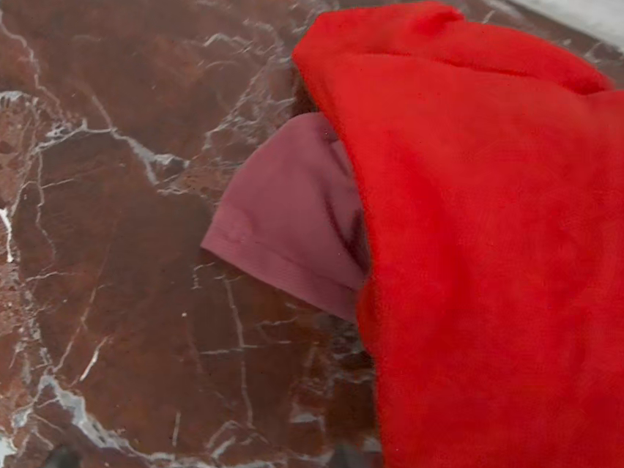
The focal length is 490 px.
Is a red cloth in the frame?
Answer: Yes
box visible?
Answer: No
